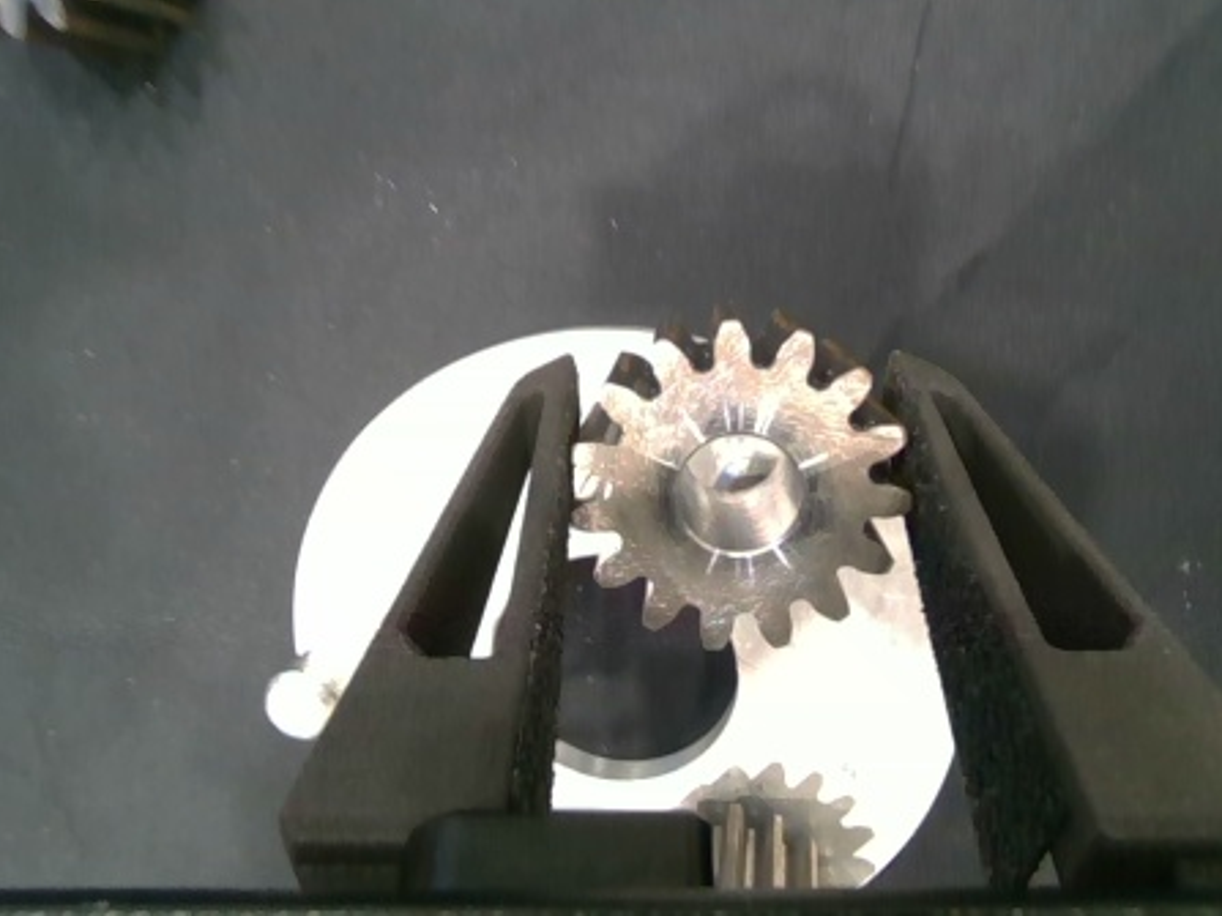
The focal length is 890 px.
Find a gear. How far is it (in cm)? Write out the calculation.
Location: (736, 512)
Opposite edges: (732, 320), (747, 613)
Size in pixels = sqrt((747 - 732)**2 + (613 - 320)**2) = 293 px
Actual size ~ 3.7 cm
Depth = focal length * actual size / size in pixels = 890 * 3.7 / 293 = 11.2 cm
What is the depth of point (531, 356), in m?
0.165
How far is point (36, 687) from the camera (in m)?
0.214
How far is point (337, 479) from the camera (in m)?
0.178
